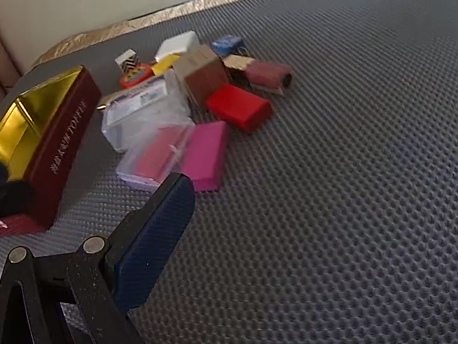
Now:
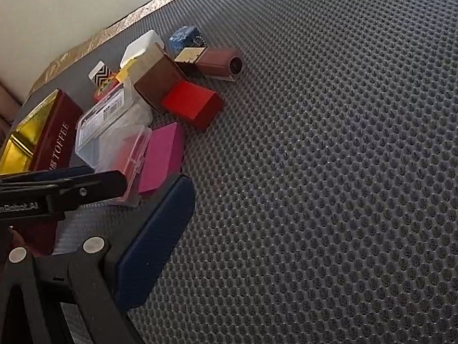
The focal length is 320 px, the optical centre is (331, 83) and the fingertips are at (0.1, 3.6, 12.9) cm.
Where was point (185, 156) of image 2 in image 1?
[229, 153]
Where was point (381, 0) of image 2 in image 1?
[415, 43]
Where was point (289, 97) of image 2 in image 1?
[332, 115]
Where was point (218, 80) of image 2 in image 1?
[265, 91]
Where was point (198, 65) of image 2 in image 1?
[246, 73]
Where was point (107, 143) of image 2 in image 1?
[135, 129]
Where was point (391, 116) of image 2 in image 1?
[419, 140]
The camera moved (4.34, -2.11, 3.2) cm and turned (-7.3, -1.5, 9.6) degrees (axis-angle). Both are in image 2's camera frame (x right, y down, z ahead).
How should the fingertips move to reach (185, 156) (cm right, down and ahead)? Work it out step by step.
Same point in image 1: (229, 153)
Lens distortion: too large to triangulate
Estimated depth ≈ 23.8 cm
Right of the camera ≈ -11.9 cm
Down from the camera ≈ 5.9 cm
Offset = (right, down, depth) − fingertips = (-11.9, 5.9, 23.8) − (0.1, 3.6, 12.9) = (-12.0, 2.3, 10.9) cm
Between the fingers? no
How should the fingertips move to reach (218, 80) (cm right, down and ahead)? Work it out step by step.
Same point in image 1: (265, 91)
Lens distortion: small
Corrected for the turn = (265, 91) rotated by (7.3, 1.5, -9.6) degrees = (272, 61)
Parallax in x = 272 − 218 = 54 px
Pixels from centre = 272 − 331 = -59 px
Depth = (focal length × move right − pixels from centre × move ahead) ÷ parallax = (320 × 4.34 − (-59) × 3.2) ÷ 54 = (1388.8 − (-188.8)) ÷ 54 = 1577.6 ÷ 54 = 29.2 cm
Right of the camera ≈ -10.7 cm
Down from the camera ≈ -0.3 cm
Offset = (right, down, depth) − fingertips = (-10.7, -0.3, 29.2) − (0.1, 3.6, 12.9) = (-10.8, -3.9, 16.3) cm
Between the fingers? no
